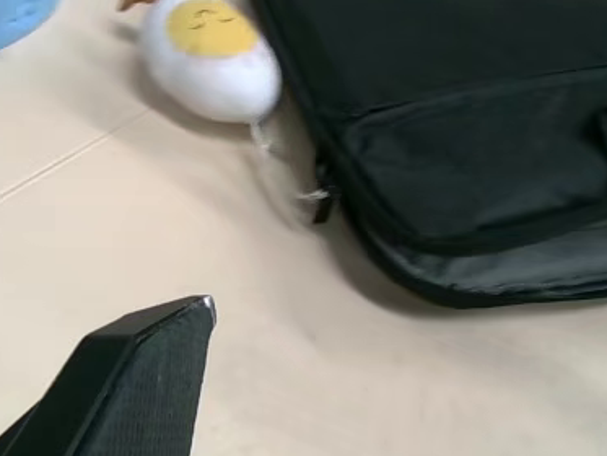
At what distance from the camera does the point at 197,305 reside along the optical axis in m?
0.095

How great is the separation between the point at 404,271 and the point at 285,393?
7.4 cm

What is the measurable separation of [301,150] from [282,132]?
0.017 m

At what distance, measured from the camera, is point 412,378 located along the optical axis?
0.801ft

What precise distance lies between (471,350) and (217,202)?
13.3cm

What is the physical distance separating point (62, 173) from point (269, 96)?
0.107 metres

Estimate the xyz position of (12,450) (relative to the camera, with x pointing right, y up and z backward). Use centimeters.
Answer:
(-2.8, -2.2, -6.4)

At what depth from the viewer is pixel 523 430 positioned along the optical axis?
0.231 m

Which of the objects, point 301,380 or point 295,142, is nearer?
point 301,380

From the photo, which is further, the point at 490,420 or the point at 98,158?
the point at 98,158

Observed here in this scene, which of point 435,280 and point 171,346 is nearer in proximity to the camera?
point 171,346

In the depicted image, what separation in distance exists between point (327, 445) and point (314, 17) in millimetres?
244

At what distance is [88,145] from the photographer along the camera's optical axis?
1.069 ft

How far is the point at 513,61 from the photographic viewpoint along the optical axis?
1.143 ft

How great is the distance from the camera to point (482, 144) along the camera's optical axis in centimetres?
29.5

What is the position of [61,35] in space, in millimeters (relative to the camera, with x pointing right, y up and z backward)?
(-140, 112, -392)

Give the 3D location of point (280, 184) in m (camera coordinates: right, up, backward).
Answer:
(-0.011, 0.021, -0.315)

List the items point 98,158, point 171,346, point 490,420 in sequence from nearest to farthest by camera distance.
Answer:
point 171,346 → point 490,420 → point 98,158

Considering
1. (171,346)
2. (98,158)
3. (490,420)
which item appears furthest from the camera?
(98,158)

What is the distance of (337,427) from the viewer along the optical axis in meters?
0.228

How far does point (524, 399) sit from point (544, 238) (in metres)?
0.071

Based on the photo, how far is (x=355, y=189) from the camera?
28.7 cm

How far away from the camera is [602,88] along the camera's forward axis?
12.98 inches
